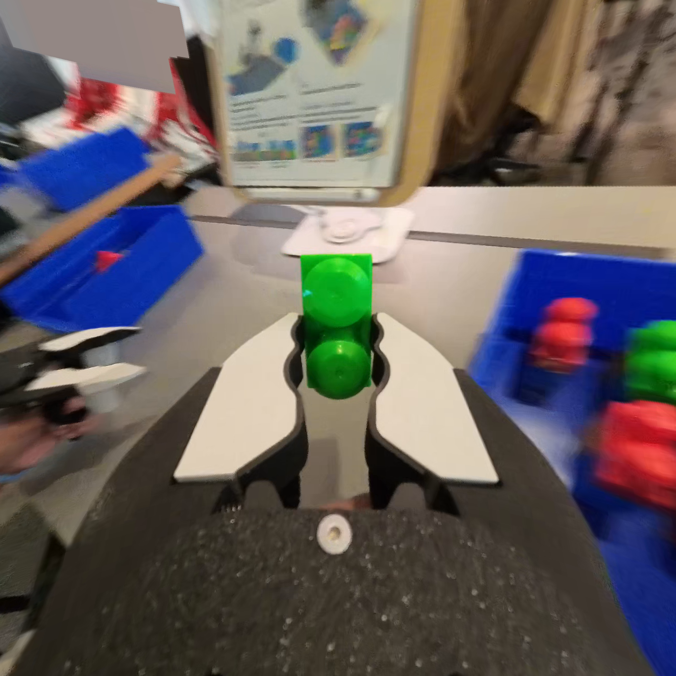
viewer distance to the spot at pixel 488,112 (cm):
125.2
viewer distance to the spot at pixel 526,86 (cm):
106.4
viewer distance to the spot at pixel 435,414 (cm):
7.7
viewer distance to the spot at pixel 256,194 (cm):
43.2
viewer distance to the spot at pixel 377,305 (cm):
41.5
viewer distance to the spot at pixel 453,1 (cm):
27.0
